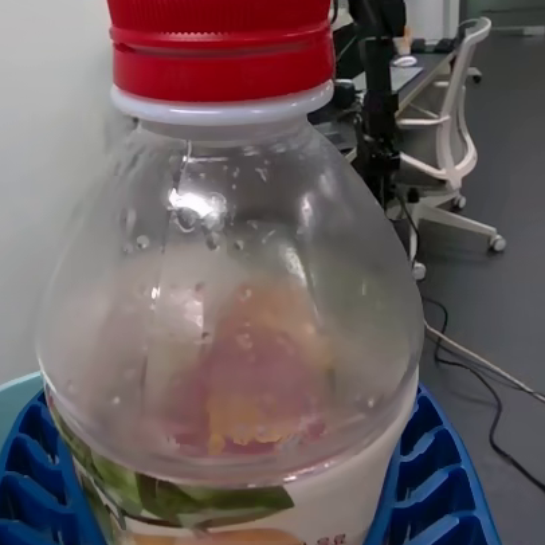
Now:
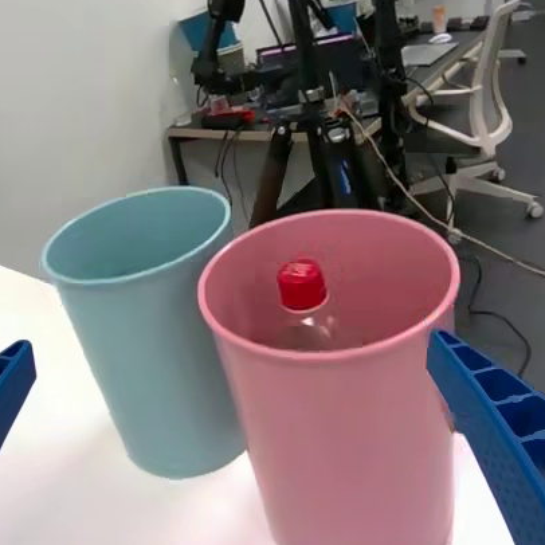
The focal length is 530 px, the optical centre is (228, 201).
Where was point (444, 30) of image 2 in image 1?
[409, 52]
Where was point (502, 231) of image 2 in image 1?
[466, 266]
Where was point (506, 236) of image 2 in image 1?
[470, 273]
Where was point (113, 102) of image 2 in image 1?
[50, 127]
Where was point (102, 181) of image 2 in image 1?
[36, 217]
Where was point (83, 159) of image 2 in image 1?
[14, 192]
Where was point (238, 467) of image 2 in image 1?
out of view
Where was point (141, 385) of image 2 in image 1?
out of view
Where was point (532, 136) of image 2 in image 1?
[491, 161]
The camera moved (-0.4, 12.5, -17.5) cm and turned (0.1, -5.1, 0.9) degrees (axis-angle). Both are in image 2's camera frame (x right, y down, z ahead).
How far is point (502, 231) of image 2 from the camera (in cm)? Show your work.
Match in image 1: (466, 266)
Lens distortion: small
Without the rotation = (466, 266) rotated by (-0.1, 5.1, -0.9) degrees = (526, 266)
Parallax in y = 266 - 231 = 35 px
Pixels from centre = 266 - 201 = 65 px
Depth = (focal length * move down - pixels from centre * move ahead) / parallax = (530 * 12.5 - 65 * (-17.5)) / 35 = (6625 - (-1137.5)) / 35 = 7762.5 / 35 = 221.8 cm
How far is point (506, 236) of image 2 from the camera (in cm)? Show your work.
Match in image 1: (470, 273)
Lens distortion: small
Without the rotation = (470, 273) rotated by (-0.1, 5.1, -0.9) degrees = (531, 273)
Parallax in y = 273 - 236 = 37 px
Pixels from centre = 273 - 201 = 72 px
Depth = (focal length * move down - pixels from centre * move ahead) / parallax = (530 * 12.5 - 72 * (-17.5)) / 37 = (6625 - (-1260)) / 37 = 7885 / 37 = 213.1 cm
